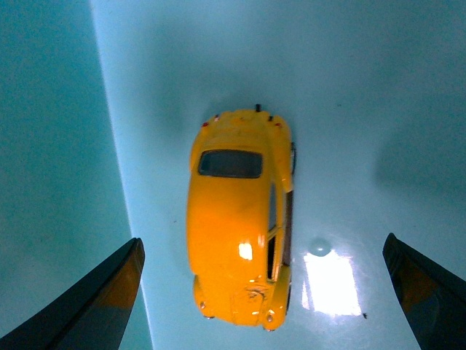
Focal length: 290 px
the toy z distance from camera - 10.3 cm
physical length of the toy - 9.3 cm
